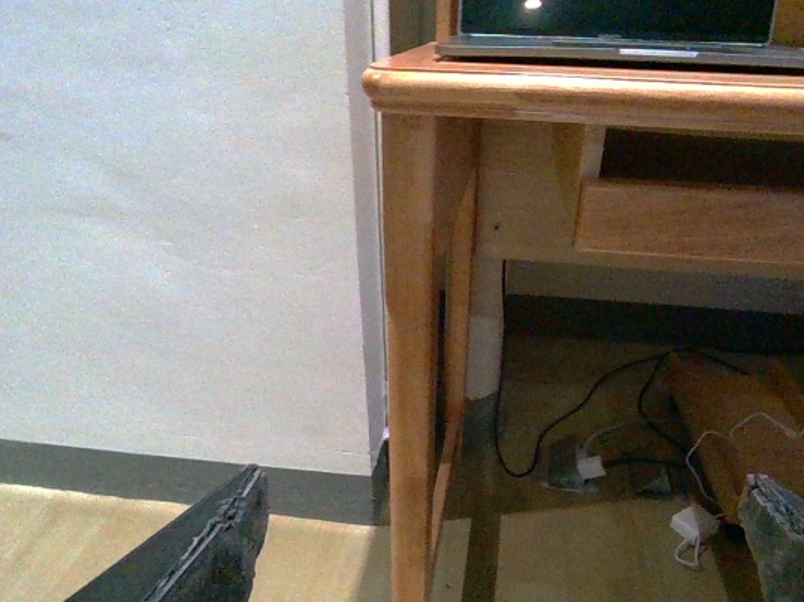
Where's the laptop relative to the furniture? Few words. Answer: on top of the wooden desk
Euclidean distance, fingertips → the desk leg near [410, 404] in centimetres? Leave out the unit. Answer: 42
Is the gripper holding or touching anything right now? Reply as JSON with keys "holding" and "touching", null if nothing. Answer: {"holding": null, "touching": null}
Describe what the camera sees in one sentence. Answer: A wooden desk with a laptop on top stands beside a white wall with a grey baseboard, with black and white cables and a white plug or adapter on the floor below, and two dark gripper fingers show at the bottom edge.
